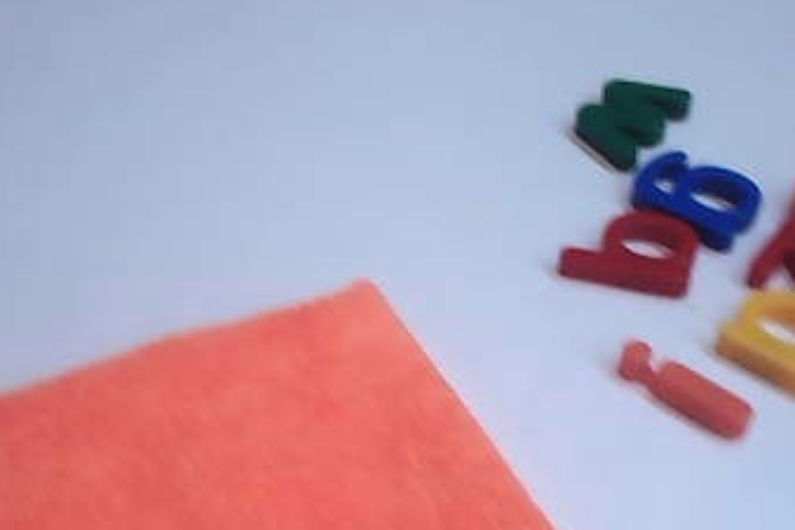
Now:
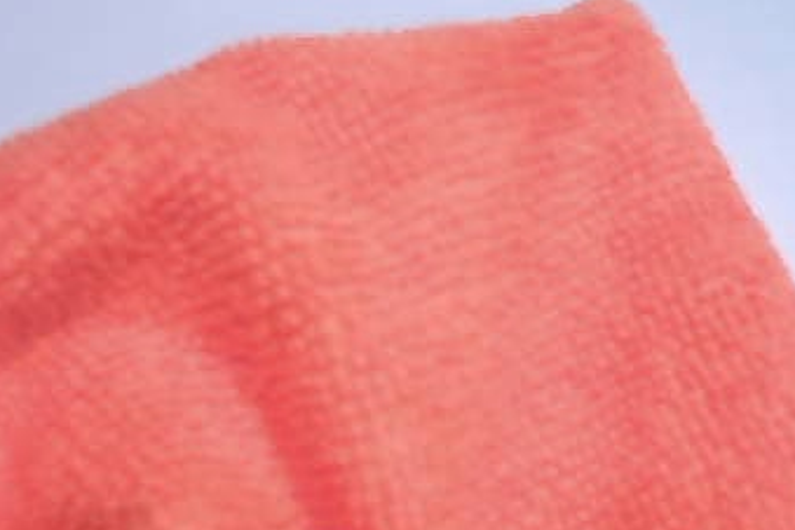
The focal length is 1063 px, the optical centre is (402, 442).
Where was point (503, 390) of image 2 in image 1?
[322, 484]
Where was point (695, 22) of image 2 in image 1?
[447, 293]
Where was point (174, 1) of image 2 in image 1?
[141, 299]
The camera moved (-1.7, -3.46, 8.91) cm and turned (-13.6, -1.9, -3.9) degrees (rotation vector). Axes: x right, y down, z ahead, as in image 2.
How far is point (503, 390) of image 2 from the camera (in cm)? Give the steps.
In image 1: (322, 484)
Lens distortion: small
Corrected for the turn = (322, 484) rotated by (13.6, 1.9, 3.9) degrees = (362, 225)
Parallax in y = 225 − 390 = -165 px
Pixels from centre = 225 − 442 = -217 px
Depth = (focal length × move down − pixels from centre × move ahead) / parallax = (1063 × (-3.46) − (-217) × 8.91) / (-165) = (-3677.98 − (-1933.47)) / (-165) = -1744.51 / (-165) = 10.6 cm
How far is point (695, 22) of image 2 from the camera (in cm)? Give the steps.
In image 1: (447, 293)
Lens distortion: small
Corrected for the turn = (447, 293) rotated by (13.6, 1.9, 3.9) degrees = (506, 26)
Parallax in x = 506 − 695 = -189 px
Pixels from centre = 506 − 402 = 104 px
Depth = (focal length × move right − pixels from centre × move ahead) / parallax = (1063 × (-1.7) − 104 × 8.91) / (-189) = (-1807.1 − 926.64) / (-189) = -2733.74 / (-189) = 14.5 cm
